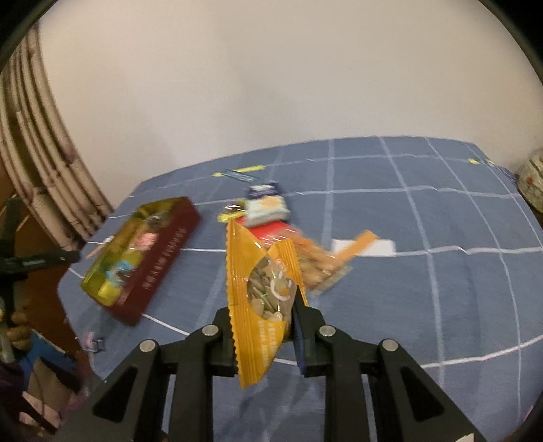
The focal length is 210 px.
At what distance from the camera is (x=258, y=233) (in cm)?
27.5

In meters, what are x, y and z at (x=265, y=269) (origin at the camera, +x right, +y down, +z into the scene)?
(-0.001, 0.016, 0.094)

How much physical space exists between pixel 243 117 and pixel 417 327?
57.7cm

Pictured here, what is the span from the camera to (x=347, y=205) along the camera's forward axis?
28.4 centimetres

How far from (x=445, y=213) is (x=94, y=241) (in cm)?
89.2

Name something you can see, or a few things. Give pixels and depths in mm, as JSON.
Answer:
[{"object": "orange seed packet", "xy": [265, 292], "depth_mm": 87}, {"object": "tin", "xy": [160, 262], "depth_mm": 283}]

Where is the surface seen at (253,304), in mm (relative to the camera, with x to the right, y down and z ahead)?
(-6, 28, 81)

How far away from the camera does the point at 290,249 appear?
0.126 meters

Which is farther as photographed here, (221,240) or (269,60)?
(269,60)

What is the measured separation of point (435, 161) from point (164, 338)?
0.544 m

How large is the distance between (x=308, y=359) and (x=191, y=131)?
67.4cm

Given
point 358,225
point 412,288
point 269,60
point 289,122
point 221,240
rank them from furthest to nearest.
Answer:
point 289,122, point 269,60, point 221,240, point 358,225, point 412,288

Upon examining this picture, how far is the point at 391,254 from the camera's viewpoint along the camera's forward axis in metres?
0.204

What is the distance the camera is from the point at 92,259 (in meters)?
0.437

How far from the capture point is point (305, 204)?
31.6cm

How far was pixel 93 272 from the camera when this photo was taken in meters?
0.304

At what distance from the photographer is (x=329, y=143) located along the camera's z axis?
18.12 inches

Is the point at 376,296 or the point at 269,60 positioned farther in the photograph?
the point at 269,60
